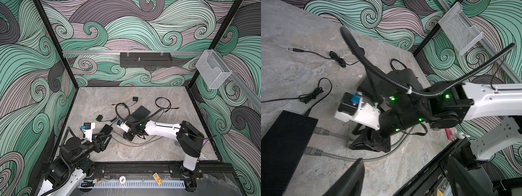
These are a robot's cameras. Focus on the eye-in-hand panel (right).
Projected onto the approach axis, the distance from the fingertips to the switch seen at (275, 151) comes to 8.6cm.
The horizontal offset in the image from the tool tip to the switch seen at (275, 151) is 23.6cm left.
